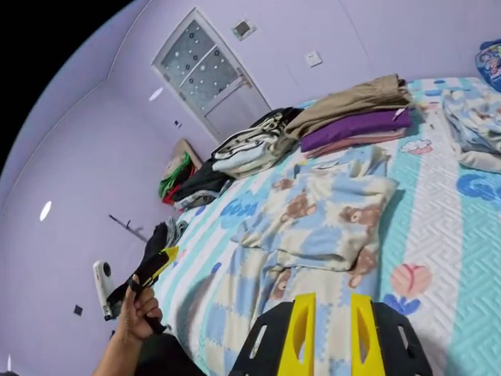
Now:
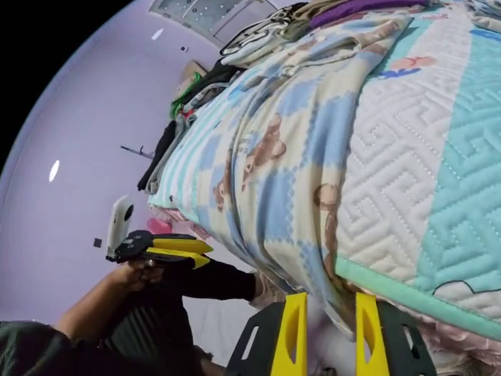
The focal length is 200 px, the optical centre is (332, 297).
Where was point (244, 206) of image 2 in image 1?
out of view
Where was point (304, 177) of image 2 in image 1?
out of view
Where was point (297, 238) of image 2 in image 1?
out of view
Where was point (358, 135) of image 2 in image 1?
out of view
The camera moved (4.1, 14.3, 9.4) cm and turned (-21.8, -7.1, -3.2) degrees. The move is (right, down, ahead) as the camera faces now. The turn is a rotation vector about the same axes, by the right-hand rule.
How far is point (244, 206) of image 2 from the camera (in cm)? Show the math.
In image 1: out of view, so can't triangulate
Depth by eye ~ 19.6 cm
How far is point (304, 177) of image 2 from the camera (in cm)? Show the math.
In image 1: out of view, so can't triangulate
Depth by eye ~ 14.1 cm
